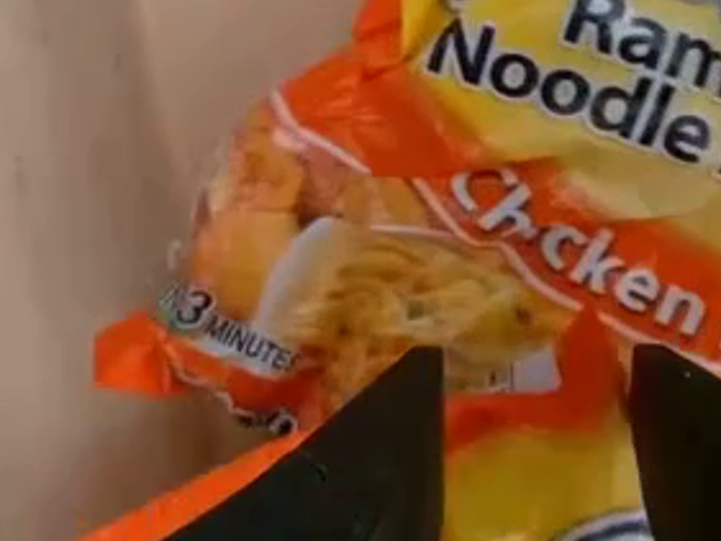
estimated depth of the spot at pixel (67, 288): 15.4 cm.
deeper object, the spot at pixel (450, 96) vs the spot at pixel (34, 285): The spot at pixel (34, 285).
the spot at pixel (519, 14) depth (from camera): 11.4 cm.
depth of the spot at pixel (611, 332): 12.5 cm.
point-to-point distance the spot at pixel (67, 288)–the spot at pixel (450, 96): 7.8 cm.
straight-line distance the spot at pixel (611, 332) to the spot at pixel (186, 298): 6.8 cm.
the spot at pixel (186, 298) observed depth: 13.9 cm.
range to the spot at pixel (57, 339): 15.6 cm.
